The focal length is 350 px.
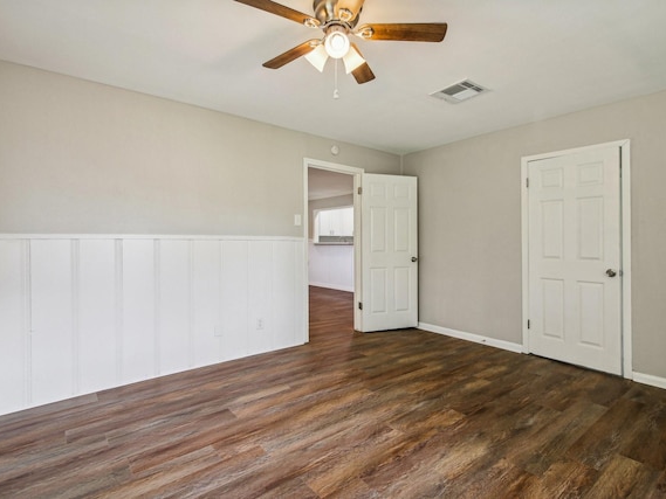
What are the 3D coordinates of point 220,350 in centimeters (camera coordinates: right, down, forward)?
(-108, 96, 331)

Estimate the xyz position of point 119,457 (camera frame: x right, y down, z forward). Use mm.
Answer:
(-1145, 1120, 1859)

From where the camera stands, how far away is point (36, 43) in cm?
220

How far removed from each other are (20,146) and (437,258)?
4.19 m

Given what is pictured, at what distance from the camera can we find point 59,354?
2.52m

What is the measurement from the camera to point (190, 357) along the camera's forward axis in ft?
10.3

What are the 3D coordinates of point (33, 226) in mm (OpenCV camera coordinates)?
(-2141, -167, 2468)

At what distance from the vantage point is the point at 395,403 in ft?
8.13

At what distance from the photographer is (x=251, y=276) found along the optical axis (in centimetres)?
352

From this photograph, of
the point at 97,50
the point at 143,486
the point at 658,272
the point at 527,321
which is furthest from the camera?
the point at 527,321

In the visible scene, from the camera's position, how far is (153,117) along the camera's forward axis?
2.97m

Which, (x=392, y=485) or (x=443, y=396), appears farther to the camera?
(x=443, y=396)

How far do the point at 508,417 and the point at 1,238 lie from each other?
3.60 meters

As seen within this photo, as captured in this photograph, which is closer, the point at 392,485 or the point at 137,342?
the point at 392,485

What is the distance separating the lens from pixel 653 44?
219 centimetres

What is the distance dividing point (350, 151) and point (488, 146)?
160cm

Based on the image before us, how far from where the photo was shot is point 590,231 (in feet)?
10.5

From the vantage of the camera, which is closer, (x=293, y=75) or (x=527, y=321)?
(x=293, y=75)

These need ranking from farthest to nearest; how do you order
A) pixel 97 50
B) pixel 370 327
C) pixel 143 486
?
pixel 370 327
pixel 97 50
pixel 143 486

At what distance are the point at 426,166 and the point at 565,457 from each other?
11.5 feet

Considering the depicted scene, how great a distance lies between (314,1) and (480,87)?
1.63 m

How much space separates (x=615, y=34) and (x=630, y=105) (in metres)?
1.22

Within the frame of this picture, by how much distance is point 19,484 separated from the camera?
1.65 metres
